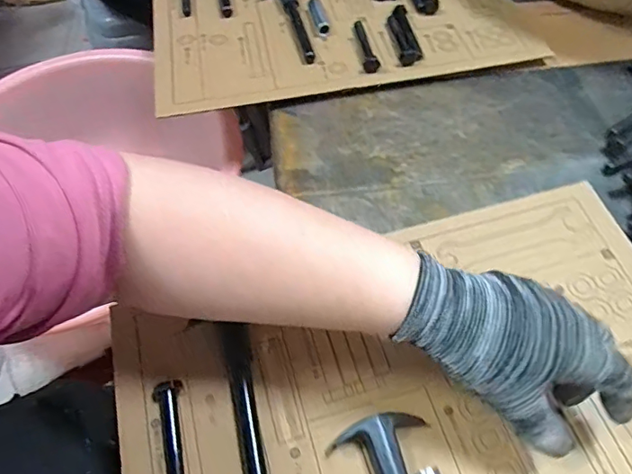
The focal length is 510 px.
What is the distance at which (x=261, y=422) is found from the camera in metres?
0.33

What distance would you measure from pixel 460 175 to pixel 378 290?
20.2 centimetres

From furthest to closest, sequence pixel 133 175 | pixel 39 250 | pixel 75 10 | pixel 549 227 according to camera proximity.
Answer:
pixel 75 10, pixel 549 227, pixel 133 175, pixel 39 250

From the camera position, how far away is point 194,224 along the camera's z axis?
0.839 ft

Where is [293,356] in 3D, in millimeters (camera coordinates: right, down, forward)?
(-15, 79, 345)

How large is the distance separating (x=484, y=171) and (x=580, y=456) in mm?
222

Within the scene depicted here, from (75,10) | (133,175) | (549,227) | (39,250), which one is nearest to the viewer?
(39,250)

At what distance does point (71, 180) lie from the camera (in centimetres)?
23.8

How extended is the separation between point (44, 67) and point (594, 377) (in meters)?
0.67

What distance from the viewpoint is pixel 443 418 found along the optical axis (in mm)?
328

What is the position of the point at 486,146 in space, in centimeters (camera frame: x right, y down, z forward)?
(14.8, -7.9, 44.7)

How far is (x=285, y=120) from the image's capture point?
18.40 inches

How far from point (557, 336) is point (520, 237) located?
0.14 metres

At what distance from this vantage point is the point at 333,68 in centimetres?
49.6

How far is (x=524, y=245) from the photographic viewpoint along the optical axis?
0.39 m

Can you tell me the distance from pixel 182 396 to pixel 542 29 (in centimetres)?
48.7

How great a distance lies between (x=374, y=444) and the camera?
30.8cm

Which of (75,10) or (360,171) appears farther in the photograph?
(75,10)

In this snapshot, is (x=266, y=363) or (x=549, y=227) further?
(x=549, y=227)

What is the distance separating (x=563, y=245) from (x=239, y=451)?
0.27 meters

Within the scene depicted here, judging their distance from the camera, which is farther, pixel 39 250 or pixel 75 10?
pixel 75 10

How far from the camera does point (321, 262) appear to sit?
0.881ft

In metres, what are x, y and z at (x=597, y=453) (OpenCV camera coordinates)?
(0.166, 0.128, 0.315)
